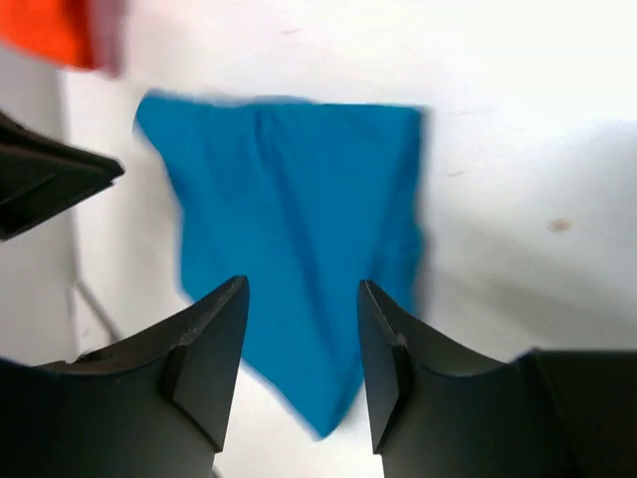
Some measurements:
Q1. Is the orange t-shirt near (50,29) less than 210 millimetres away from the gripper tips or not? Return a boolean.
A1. false

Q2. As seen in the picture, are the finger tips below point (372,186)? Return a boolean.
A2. true

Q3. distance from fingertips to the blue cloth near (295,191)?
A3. 12.6 centimetres

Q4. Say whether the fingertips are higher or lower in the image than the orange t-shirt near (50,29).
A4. lower

